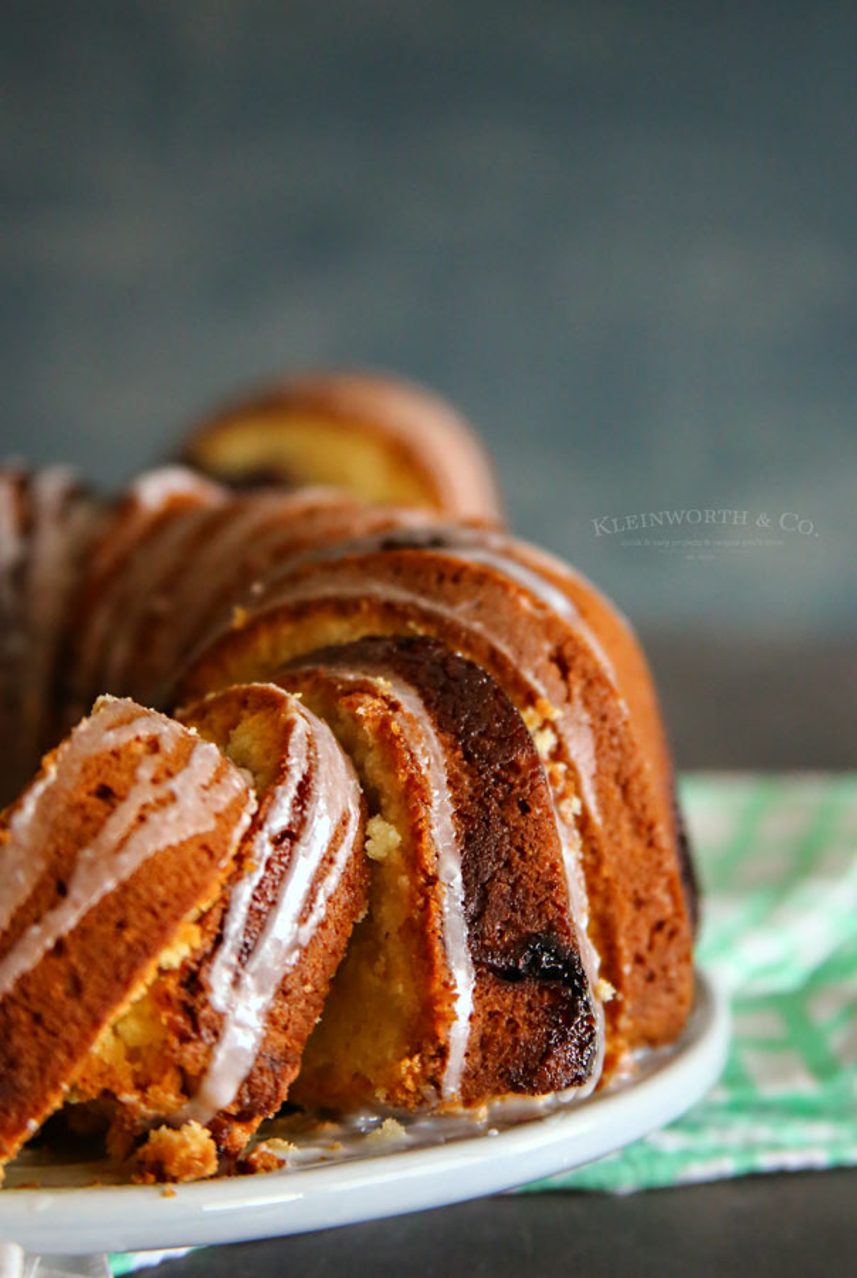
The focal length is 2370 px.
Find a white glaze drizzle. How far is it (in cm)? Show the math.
Position in the image: (287, 909)
Edges: (205, 1122), (332, 736)
Size in pixels = √((332 − 205)² + (1122 − 736)²) = 406 px
Real size ≈ 7.4 cm
Depth = focal length × real size / size in pixels = 2370 × 7.4 / 406 = 43.2 cm
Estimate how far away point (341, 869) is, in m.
0.443
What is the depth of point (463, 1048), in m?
0.450
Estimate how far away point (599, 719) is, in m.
0.506
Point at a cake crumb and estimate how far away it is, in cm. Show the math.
Position in the image: (178, 1155)
Edges: (138, 1165), (214, 1145)
Size in pixels = √((214 − 138)² + (1165 − 1145)²) = 79 px
Real size ≈ 1.4 cm
Depth = focal length × real size / size in pixels = 2370 × 1.4 / 79 = 42.0 cm
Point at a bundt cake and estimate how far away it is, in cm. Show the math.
Position in the image: (552, 702)
Edges: (361, 544), (688, 1008)
Size in pixels = √((688 − 361)² + (1008 − 544)²) = 568 px
Real size ≈ 12.3 cm
Depth = focal length × real size / size in pixels = 2370 × 12.3 / 568 = 51.3 cm
